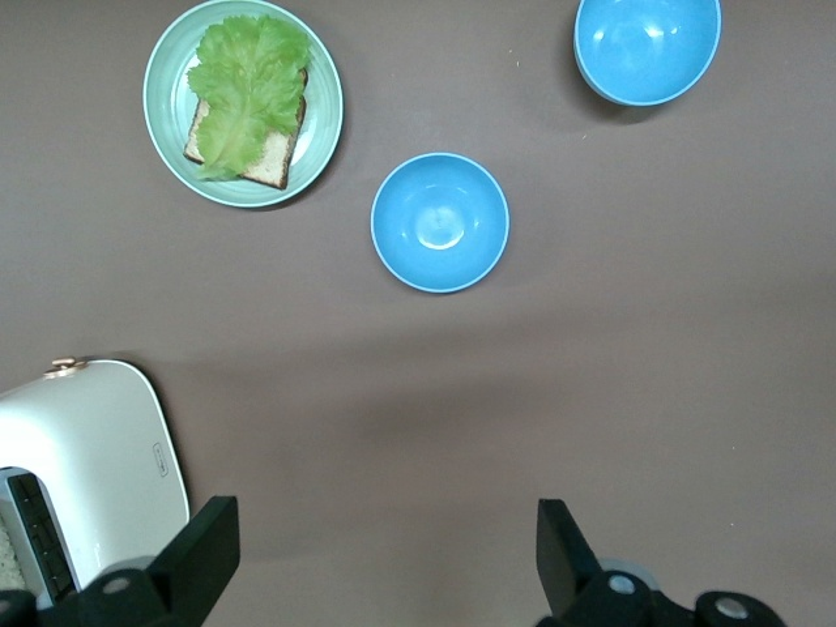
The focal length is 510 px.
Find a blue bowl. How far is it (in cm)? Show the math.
Position in the image: (439, 209)
Endpoints: (440, 153), (440, 291)
Size in pixels = 291 − 153 = 138 px
Physical size ≈ 13.6 cm
Distance = focal length × physical size / size in pixels = 510 × 13.6 / 138 = 50.3 cm
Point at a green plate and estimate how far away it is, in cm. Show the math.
Position in the image: (170, 103)
Endpoints: (144, 103), (342, 103)
Size in pixels = 342 − 144 = 198 px
Physical size ≈ 20.0 cm
Distance = focal length × physical size / size in pixels = 510 × 20.0 / 198 = 51.5 cm
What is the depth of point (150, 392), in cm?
55.9
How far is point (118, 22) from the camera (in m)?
0.514
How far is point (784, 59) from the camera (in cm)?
51.3
